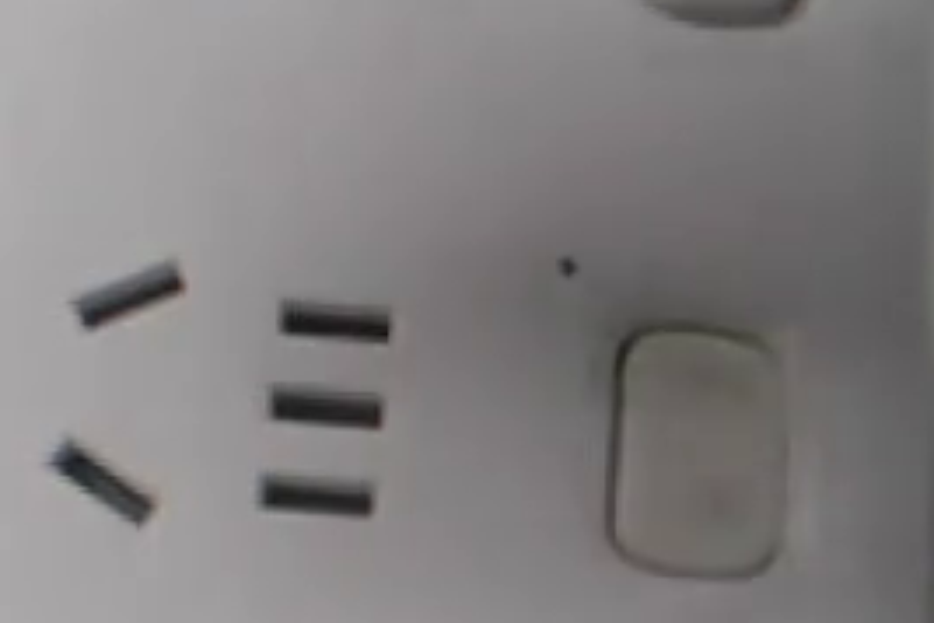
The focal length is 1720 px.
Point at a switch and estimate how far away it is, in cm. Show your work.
Pixel: (697, 484)
Edge pixels: (697, 330), (697, 575)
Size in pixels = 575 - 330 = 245 px
Actual size ≈ 1.6 cm
Depth = focal length × actual size / size in pixels = 1720 × 1.6 / 245 = 11.2 cm
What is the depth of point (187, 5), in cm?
11.8
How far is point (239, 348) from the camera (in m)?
0.111
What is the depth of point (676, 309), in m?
0.113
